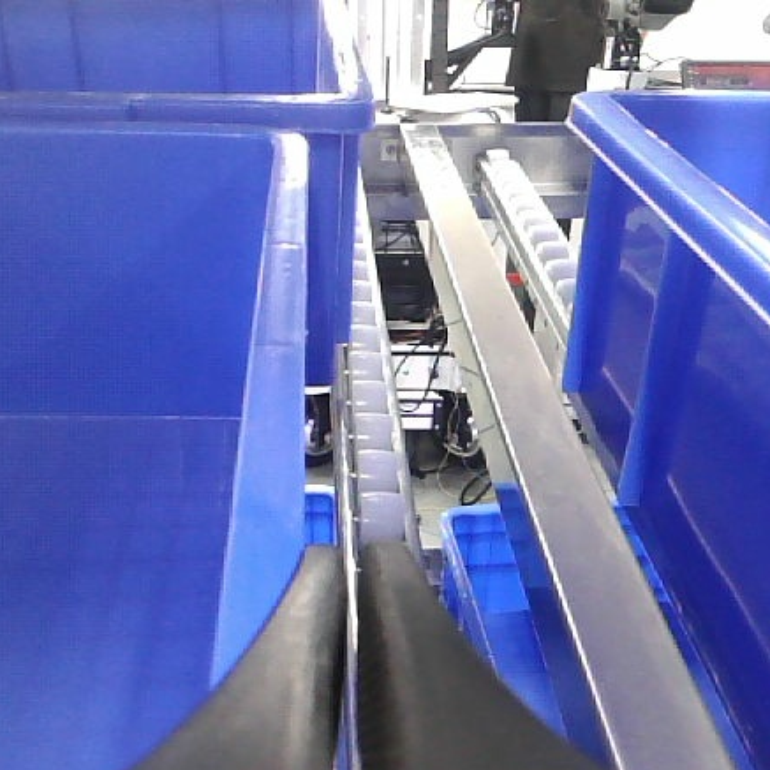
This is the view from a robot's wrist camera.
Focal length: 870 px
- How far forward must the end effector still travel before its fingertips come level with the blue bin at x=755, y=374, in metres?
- Roughly 0.179 m
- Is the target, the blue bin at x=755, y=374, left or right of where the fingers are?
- Right
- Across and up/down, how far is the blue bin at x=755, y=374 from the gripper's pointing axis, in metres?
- Right by 0.141 m; down by 0.036 m
